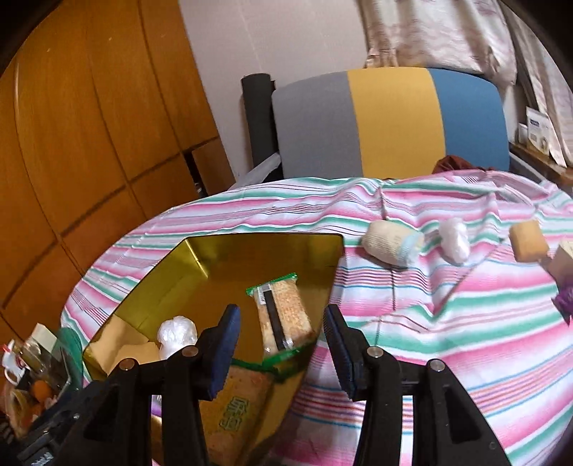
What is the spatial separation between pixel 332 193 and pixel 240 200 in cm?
22.4

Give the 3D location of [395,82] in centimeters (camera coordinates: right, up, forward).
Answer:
(46.5, 68.0, 60.6)

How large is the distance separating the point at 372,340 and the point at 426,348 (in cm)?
5.6

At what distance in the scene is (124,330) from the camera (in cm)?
20.4

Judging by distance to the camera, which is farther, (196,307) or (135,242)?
(135,242)

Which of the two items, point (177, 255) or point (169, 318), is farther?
point (177, 255)

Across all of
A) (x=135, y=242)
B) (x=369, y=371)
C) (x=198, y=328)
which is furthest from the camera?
(x=135, y=242)

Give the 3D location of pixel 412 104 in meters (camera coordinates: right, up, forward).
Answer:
(0.524, 0.579, 0.614)

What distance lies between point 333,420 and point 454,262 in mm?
221

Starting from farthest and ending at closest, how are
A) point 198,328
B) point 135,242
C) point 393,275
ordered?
1. point 135,242
2. point 198,328
3. point 393,275

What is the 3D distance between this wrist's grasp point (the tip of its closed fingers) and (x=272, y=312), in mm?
87

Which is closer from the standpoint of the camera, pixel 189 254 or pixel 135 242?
pixel 189 254

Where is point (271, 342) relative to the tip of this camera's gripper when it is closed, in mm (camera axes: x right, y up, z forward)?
(-9, -46, 54)

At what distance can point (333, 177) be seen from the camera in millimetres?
904

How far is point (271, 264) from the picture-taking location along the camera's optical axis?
0.312m

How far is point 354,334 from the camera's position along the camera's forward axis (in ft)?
0.293

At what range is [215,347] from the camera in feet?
0.260

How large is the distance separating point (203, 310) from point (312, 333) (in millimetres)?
163

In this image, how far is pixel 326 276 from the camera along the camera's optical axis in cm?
26.7

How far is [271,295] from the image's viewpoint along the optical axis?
0.762 ft

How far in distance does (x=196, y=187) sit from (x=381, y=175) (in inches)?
37.13

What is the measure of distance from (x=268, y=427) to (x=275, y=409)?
1.9 centimetres

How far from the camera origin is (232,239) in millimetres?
319

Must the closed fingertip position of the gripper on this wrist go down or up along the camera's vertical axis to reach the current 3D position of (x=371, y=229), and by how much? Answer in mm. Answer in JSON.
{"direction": "up", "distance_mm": 62}

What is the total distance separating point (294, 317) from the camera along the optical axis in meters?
0.199

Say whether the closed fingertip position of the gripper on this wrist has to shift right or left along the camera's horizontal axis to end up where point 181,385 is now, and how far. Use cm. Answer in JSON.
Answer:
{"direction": "left", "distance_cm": 3.4}

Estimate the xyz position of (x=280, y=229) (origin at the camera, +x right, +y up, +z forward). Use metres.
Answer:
(-0.001, 0.036, 0.383)
